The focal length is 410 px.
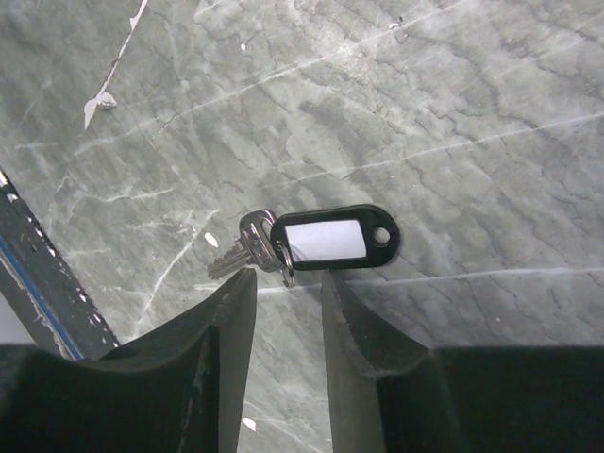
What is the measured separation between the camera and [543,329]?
0.118m

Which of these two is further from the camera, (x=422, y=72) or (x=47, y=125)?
(x=47, y=125)

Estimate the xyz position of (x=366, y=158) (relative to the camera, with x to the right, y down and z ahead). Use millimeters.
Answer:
(20, -21, 128)

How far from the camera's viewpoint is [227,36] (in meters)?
0.139

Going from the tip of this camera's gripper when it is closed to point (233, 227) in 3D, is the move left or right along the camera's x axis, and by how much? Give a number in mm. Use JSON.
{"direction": "left", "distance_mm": 23}

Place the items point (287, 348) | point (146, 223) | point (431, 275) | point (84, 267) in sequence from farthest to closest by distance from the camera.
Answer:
1. point (84, 267)
2. point (146, 223)
3. point (287, 348)
4. point (431, 275)

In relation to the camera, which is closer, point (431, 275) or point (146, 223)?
point (431, 275)

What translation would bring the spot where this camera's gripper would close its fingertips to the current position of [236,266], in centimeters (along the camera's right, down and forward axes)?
(-2.3, 0.0, 3.0)

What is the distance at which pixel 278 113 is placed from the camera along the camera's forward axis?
14.0cm

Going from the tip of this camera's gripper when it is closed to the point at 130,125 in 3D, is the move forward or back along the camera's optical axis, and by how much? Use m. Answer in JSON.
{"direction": "forward", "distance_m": 0.034}

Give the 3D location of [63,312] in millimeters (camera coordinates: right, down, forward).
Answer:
(-170, 62, 291)

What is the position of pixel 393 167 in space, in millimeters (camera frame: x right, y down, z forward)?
(28, -18, 125)

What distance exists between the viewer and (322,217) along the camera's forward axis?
0.142 m

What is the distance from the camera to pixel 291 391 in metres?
0.190

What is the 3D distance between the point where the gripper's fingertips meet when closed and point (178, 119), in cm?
7.7

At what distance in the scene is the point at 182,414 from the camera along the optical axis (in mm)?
61

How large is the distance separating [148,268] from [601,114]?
0.657 feet

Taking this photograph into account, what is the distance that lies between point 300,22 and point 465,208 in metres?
0.074

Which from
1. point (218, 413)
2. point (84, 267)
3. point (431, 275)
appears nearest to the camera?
point (218, 413)

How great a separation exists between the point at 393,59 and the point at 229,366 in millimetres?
92

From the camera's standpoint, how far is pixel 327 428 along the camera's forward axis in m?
0.186

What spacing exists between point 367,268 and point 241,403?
59 mm

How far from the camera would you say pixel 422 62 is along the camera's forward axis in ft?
0.360

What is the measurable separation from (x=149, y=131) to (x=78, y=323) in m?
0.178

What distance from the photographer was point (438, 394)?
3.2 centimetres
